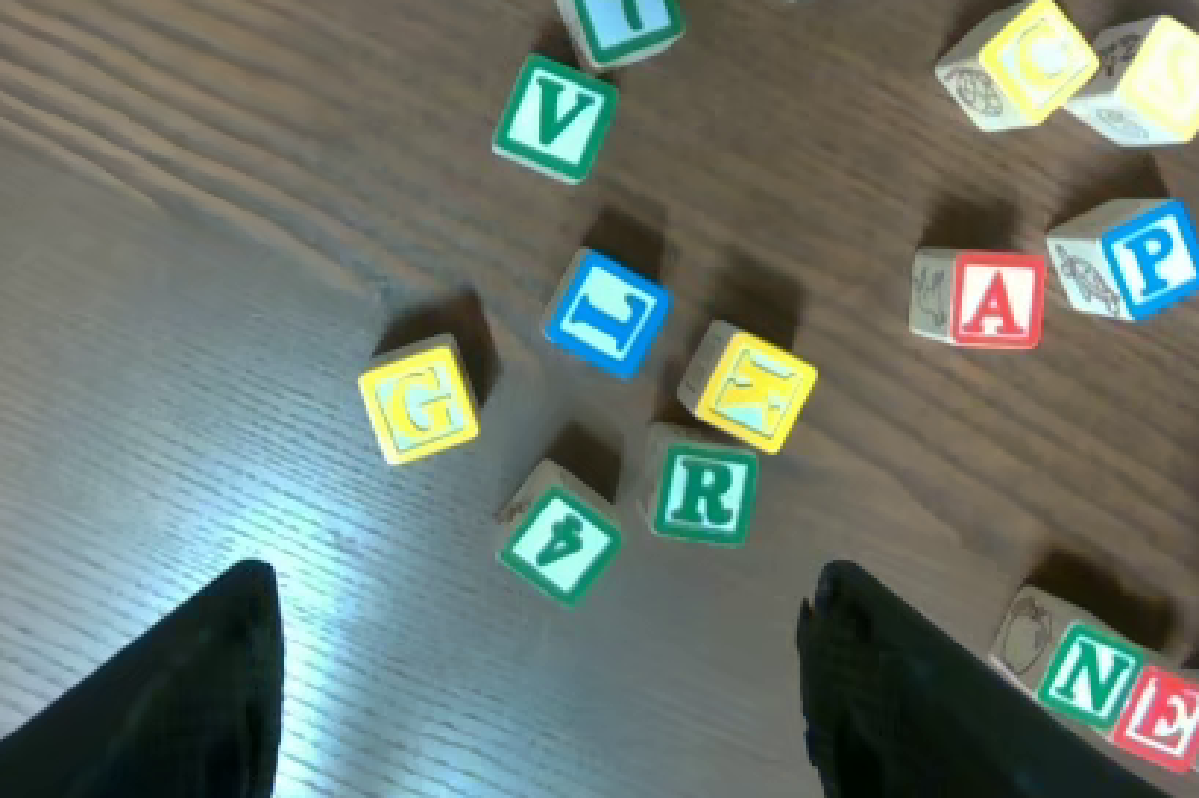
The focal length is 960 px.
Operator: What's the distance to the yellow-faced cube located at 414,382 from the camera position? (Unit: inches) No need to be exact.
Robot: It's roughly 11 in from the lens.
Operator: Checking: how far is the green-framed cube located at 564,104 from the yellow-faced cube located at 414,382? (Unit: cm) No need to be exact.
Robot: 10 cm or so.
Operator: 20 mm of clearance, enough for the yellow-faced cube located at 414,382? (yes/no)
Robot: no
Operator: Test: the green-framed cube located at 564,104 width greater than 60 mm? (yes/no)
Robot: no
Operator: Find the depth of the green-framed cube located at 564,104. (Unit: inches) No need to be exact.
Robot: That's 11 in.
